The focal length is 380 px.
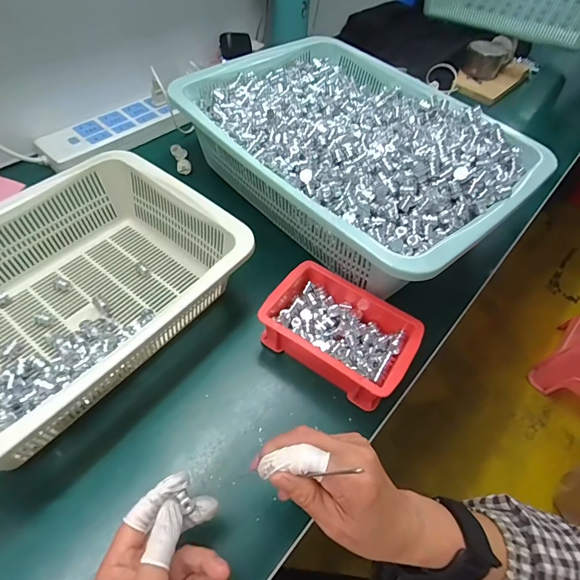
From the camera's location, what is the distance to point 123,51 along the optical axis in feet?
2.518

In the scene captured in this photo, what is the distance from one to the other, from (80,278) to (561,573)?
530mm

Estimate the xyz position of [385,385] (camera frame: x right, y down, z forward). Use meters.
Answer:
(0.087, 0.087, 0.342)

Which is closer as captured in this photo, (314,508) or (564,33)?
(314,508)

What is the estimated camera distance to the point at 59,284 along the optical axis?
0.431m

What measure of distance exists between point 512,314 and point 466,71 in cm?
113.3

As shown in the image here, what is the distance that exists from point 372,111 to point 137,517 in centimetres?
58.6

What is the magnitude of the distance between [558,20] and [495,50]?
0.233 meters

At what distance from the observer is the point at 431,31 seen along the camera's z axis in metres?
0.924

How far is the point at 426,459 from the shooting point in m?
1.274

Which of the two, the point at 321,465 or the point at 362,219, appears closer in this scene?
the point at 321,465

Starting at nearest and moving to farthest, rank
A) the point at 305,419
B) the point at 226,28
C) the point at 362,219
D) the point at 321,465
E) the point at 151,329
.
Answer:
the point at 321,465 → the point at 151,329 → the point at 305,419 → the point at 362,219 → the point at 226,28

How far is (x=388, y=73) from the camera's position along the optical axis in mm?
591

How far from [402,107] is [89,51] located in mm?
627

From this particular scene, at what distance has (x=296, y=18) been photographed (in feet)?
2.305

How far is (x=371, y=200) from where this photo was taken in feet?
1.379

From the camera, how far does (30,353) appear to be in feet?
1.238

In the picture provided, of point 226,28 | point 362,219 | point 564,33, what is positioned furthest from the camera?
point 564,33

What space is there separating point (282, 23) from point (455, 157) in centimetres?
49.2

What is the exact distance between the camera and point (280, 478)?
242 millimetres

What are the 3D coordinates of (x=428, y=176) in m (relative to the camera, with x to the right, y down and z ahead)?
(0.152, -0.124, 0.412)

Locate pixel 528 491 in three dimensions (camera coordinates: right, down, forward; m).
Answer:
(0.767, 0.646, 1.207)

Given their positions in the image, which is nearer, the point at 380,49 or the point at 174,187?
the point at 174,187
